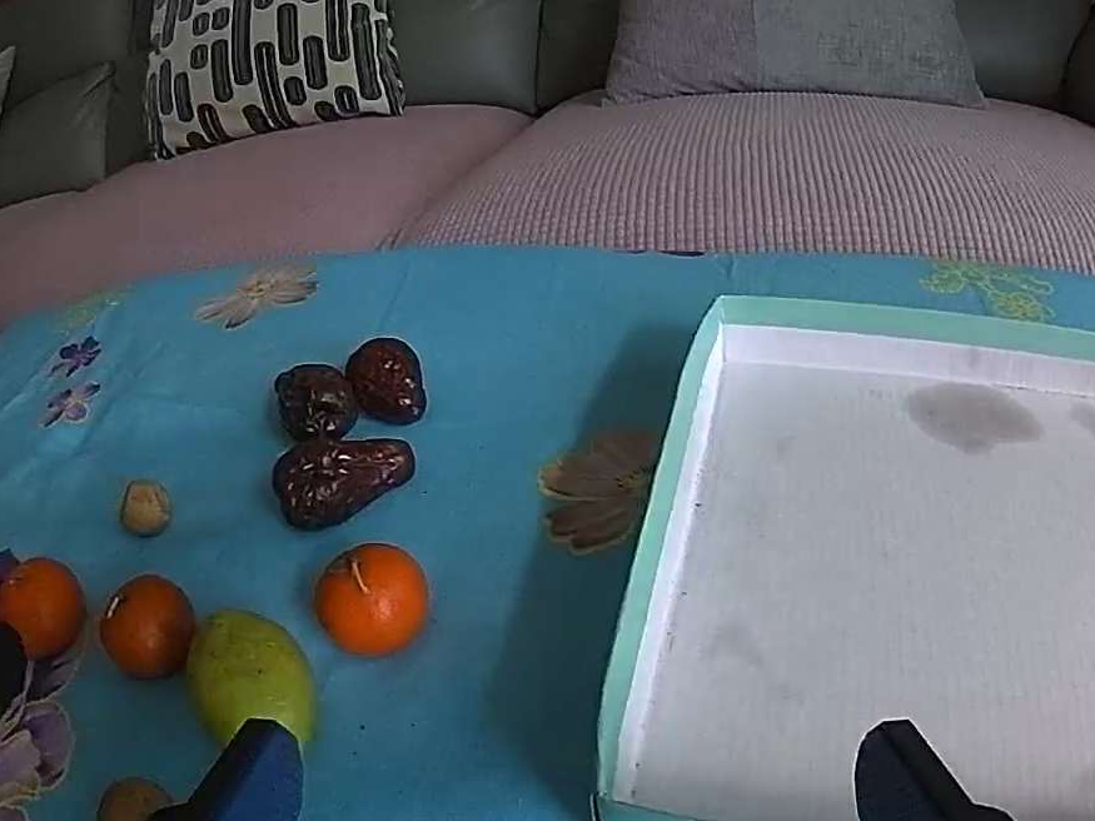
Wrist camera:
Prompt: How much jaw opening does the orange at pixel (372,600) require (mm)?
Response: I'd put it at 35 mm.

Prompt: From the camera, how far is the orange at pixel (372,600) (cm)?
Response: Close to 21.9 cm.

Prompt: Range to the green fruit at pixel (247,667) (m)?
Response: 0.196 m.

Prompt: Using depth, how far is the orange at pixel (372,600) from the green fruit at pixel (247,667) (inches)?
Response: Roughly 1.7 in in a straight line.

